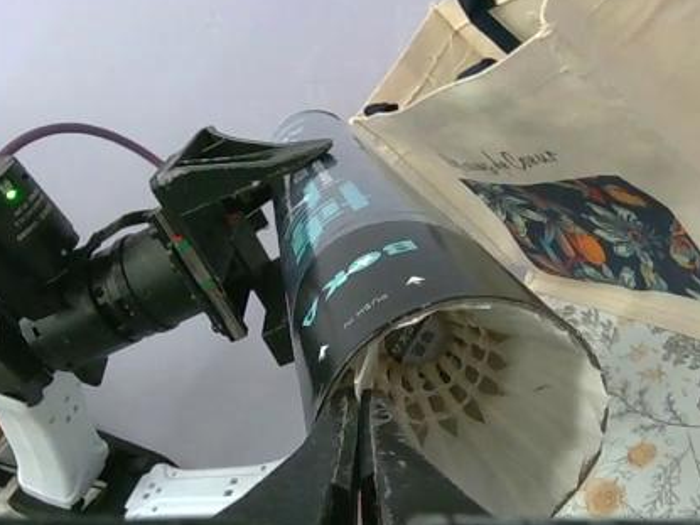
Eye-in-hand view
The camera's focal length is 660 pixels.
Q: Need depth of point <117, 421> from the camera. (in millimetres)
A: Approximately 751 millimetres
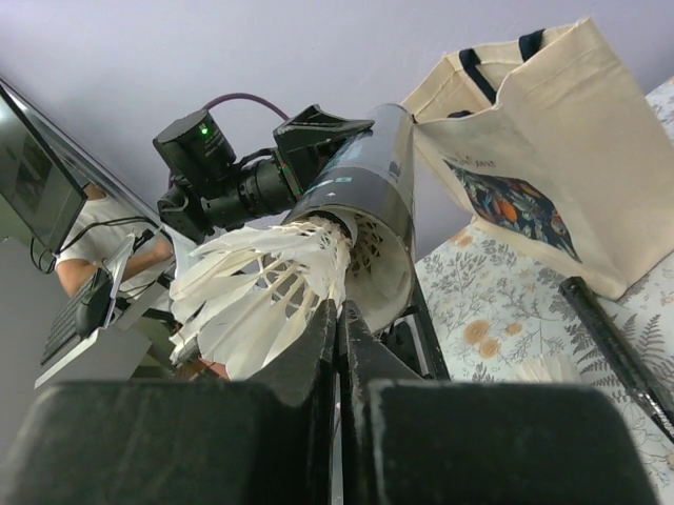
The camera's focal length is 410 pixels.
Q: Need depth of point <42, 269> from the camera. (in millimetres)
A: Approximately 881 millimetres
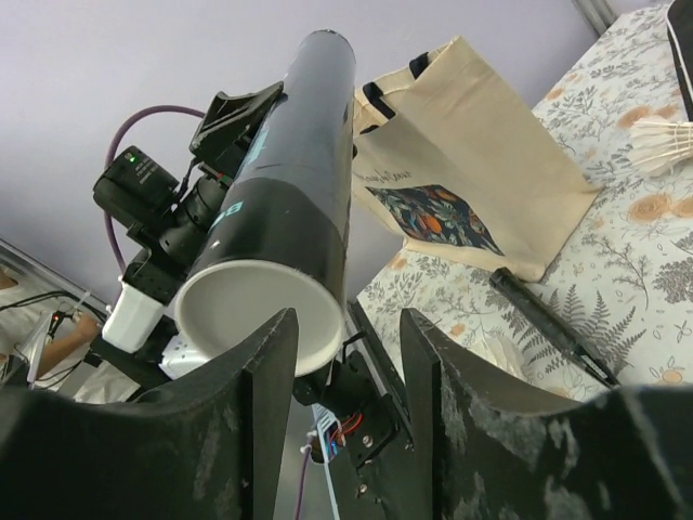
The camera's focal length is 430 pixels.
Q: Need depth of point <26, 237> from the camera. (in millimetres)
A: Approximately 733 millimetres
